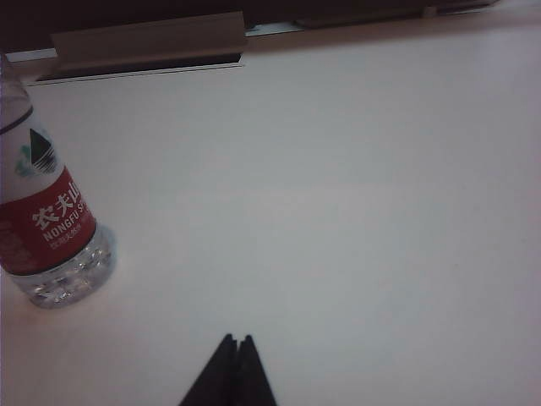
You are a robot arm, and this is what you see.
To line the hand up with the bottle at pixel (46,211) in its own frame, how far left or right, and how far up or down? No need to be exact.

It's 13 cm left and 4 cm down in the gripper's frame.

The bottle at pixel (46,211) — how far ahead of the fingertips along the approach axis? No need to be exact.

Something like 13 cm.

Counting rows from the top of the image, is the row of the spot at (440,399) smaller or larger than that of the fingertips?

The row number is larger for the spot at (440,399).

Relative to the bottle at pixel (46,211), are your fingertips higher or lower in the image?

In the image, the fingertips appear lower than the bottle at pixel (46,211).

